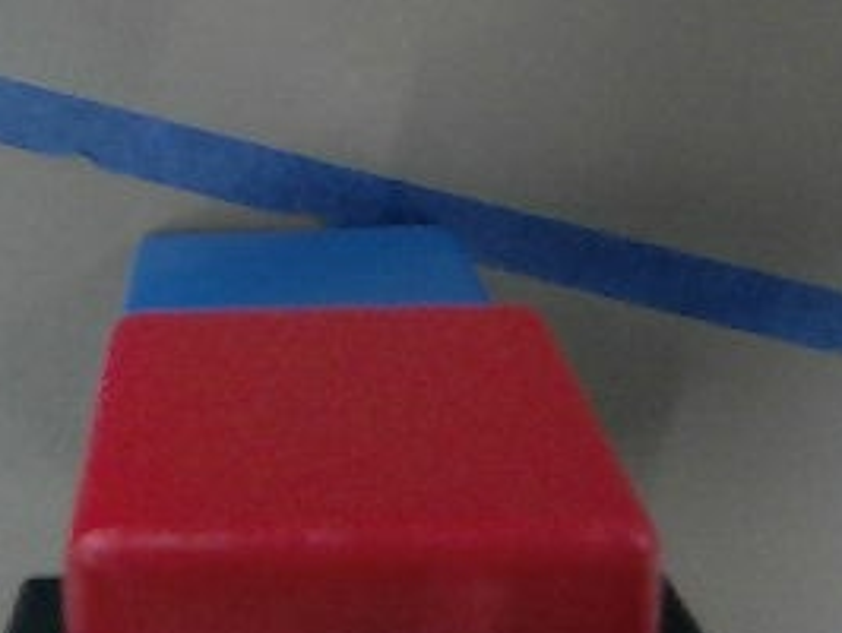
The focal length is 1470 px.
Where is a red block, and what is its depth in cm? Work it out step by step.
Pixel: (362, 583)
Endpoints: (68, 595), (656, 595)
Apparent size = 656 - 68 = 588 px
Real size: about 5.2 cm
Distance from the camera = focal length * real size / apparent size = 1470 * 5.2 / 588 = 13.0 cm
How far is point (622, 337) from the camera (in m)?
0.227
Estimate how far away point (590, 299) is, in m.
0.226
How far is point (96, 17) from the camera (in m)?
0.216
